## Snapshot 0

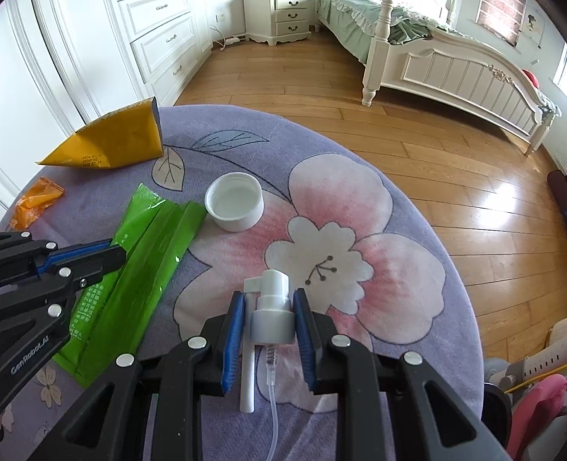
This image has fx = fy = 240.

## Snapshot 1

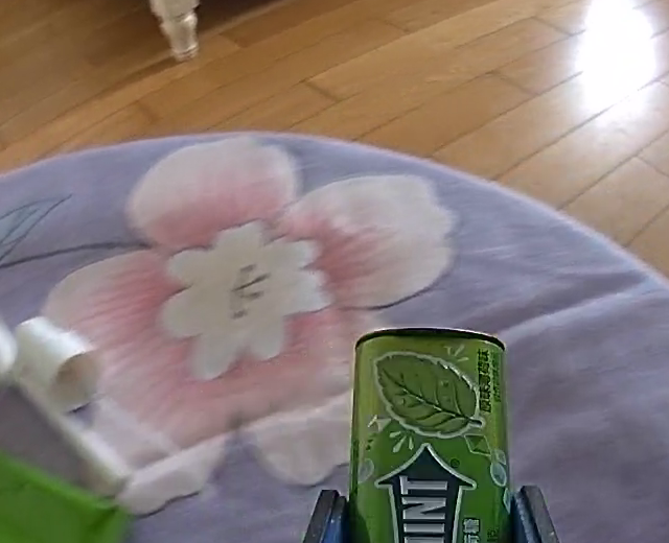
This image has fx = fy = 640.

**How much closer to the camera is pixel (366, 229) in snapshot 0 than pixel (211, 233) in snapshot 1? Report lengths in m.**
0.111 m.

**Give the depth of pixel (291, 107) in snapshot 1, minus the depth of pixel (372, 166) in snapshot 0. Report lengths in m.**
1.116 m.

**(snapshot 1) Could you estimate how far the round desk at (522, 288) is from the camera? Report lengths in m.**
0.220 m.

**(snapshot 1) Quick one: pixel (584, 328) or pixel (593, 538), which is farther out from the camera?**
Pixel (584, 328).

